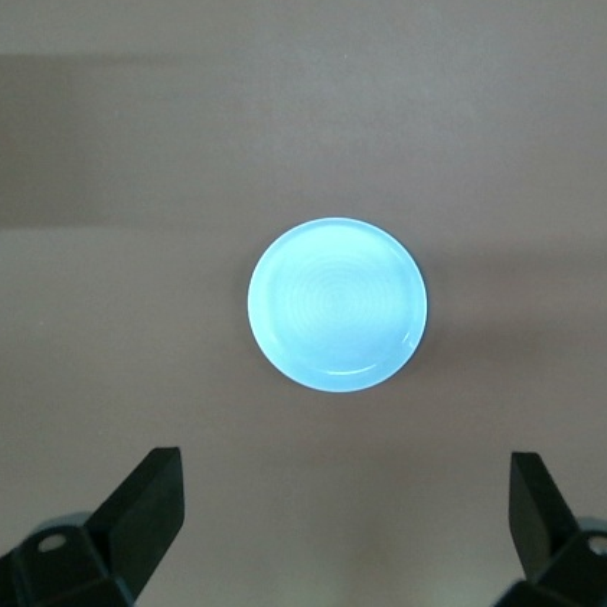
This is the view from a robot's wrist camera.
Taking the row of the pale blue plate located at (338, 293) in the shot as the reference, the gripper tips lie below it.
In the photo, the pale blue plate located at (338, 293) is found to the left of the gripper.
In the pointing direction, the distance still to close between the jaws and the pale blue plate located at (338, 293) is 426 mm.
